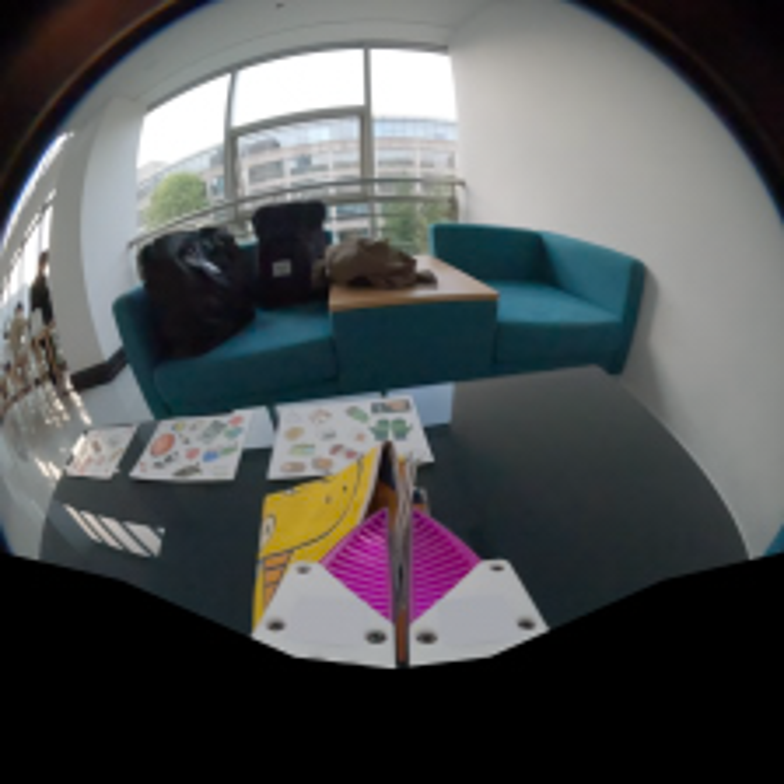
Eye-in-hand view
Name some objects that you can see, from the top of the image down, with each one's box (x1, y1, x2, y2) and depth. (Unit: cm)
1. black backpack: [252, 200, 326, 308]; 100.9 cm
2. teal sofa: [112, 224, 644, 420]; 101.2 cm
3. black backpack: [136, 228, 256, 357]; 69.9 cm
4. brown jacket: [326, 238, 420, 287]; 78.0 cm
5. wooden side table: [329, 256, 497, 392]; 80.3 cm
6. white sticker sheet: [270, 396, 434, 480]; 41.2 cm
7. white sticker sheet: [130, 410, 252, 483]; 39.3 cm

